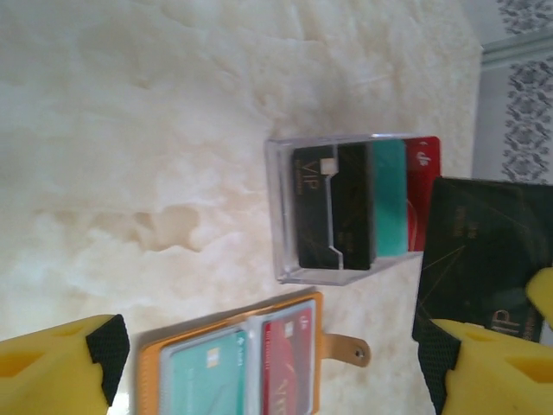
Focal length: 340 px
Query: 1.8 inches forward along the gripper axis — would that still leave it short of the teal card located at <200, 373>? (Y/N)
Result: Y.
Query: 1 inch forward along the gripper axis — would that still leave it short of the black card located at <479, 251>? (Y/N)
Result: Y.
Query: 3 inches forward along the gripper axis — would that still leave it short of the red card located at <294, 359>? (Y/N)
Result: Y.
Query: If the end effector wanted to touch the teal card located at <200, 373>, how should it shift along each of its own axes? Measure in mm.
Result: You'd move 41 millimeters to the left, 98 millimeters down and 64 millimeters forward.
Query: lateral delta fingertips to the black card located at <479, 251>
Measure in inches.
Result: Should be 3.9 inches to the right.
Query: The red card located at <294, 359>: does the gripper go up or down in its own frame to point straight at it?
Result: To aim directly at the red card located at <294, 359>, the end effector must shift, in its own frame, down.
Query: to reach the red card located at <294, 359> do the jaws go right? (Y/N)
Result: Y.
